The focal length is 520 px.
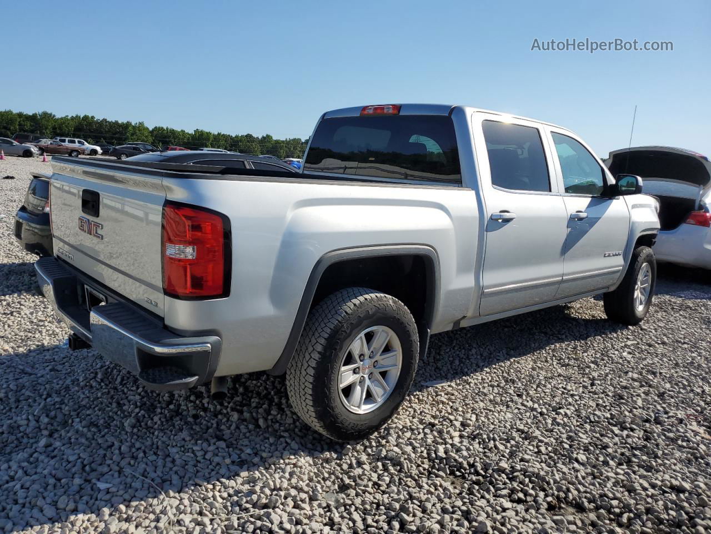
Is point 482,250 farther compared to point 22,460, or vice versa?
point 482,250

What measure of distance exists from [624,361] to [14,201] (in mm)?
11911

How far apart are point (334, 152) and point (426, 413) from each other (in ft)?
7.60

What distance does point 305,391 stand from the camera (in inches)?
105

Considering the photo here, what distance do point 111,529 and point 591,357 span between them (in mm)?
3903

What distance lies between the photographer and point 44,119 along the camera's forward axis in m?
49.8

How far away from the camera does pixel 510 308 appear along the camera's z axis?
3.91 meters

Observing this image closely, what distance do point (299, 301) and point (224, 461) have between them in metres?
0.97

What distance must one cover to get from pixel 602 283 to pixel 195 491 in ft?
13.2

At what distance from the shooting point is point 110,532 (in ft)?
7.22

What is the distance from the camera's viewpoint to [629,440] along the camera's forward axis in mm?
3188

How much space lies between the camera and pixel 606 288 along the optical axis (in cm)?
505

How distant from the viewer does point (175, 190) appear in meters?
2.24

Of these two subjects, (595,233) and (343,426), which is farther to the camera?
(595,233)

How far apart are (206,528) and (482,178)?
8.58 ft

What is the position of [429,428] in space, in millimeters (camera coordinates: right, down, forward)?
(453, 993, 3199)

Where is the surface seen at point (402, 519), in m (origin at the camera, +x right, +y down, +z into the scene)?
(0.22, 1.15, 2.37)

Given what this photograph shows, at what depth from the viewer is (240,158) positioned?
8133mm

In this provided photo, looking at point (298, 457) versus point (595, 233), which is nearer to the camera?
point (298, 457)

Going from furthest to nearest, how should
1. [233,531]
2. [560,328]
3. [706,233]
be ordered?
[706,233] > [560,328] > [233,531]

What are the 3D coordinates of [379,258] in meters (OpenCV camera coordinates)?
(0.14, -0.05, 3.12)

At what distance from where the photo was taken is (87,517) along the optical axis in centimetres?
229

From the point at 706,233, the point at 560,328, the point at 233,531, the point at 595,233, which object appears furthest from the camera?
the point at 706,233
